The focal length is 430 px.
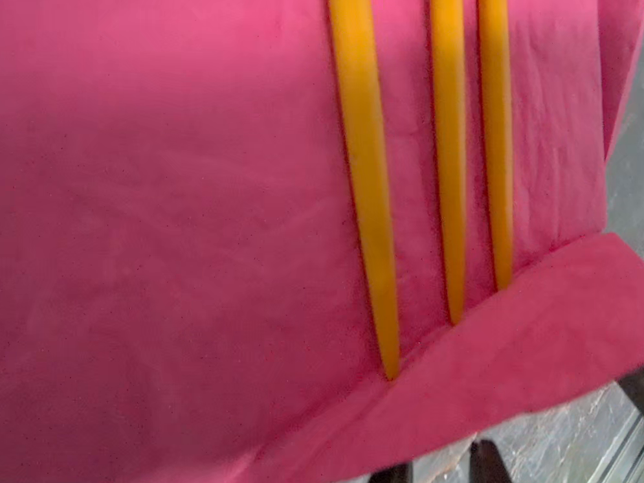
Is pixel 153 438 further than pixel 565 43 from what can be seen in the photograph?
No

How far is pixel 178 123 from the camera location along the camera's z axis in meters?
0.074

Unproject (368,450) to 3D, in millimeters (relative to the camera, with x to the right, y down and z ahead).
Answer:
(10, 39, 89)

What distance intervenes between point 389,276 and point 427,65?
0.047 m

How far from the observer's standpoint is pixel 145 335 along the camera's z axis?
3.10 inches

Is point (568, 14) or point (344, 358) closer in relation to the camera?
point (344, 358)

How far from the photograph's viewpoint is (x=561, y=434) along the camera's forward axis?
0.561 feet

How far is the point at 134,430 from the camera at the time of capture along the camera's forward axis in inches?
3.19

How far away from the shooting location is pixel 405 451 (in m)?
0.087

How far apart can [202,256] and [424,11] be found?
0.067 meters

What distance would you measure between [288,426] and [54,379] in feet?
0.136

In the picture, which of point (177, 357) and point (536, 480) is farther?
point (536, 480)

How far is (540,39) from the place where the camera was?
11.5 cm

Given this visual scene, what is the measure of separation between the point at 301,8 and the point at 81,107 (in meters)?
0.037

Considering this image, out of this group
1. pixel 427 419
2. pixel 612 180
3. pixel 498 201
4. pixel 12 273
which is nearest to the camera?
pixel 12 273

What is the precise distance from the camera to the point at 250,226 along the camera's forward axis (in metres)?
0.083

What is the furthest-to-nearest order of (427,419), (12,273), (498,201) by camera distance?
(498,201) → (427,419) → (12,273)

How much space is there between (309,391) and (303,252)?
0.093 feet

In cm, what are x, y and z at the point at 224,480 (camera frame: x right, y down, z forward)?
(-1.6, 4.2, 9.1)

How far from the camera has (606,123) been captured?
0.143 meters

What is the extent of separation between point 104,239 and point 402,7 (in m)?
0.068

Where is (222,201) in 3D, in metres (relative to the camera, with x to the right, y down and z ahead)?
(-0.015, -0.006, 0.080)

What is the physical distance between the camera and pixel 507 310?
0.113 m
